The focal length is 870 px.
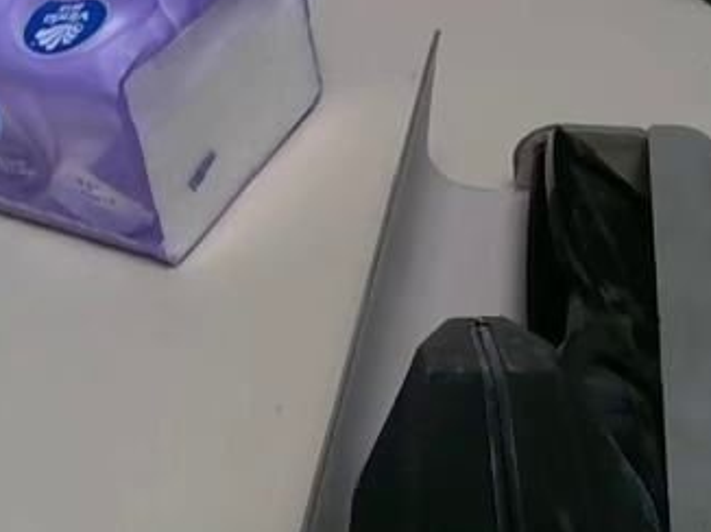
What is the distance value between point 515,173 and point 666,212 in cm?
6.0

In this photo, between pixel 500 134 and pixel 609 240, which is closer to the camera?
pixel 609 240

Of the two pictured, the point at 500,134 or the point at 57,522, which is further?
the point at 500,134

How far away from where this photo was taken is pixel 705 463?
15.5 cm

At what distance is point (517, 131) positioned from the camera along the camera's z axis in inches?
10.74

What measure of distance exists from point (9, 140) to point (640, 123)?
18.9 centimetres

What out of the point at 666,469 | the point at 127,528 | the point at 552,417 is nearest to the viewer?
the point at 552,417

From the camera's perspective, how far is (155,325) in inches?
9.17

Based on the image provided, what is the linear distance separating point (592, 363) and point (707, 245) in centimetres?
4.5

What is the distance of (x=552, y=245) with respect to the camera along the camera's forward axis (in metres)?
0.20

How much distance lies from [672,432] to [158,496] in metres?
0.11

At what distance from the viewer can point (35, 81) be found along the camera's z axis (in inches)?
8.60

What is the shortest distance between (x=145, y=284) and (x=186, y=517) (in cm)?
7.6

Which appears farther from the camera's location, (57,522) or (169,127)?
(169,127)

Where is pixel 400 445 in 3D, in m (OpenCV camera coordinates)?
(0.004, 0.017, 0.083)

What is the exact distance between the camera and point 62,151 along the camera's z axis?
23.3cm

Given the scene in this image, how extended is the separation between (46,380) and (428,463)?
0.17m

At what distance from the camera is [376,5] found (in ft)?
1.11

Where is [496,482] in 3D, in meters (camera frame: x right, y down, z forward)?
(0.013, 0.019, 0.077)

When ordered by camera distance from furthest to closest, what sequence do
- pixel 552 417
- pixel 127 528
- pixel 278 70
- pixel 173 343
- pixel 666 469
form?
1. pixel 278 70
2. pixel 173 343
3. pixel 127 528
4. pixel 666 469
5. pixel 552 417

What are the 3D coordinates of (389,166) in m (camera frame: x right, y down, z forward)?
(0.011, -0.032, 0.268)

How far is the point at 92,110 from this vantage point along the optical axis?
21.6cm

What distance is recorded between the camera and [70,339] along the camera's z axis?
0.23 metres
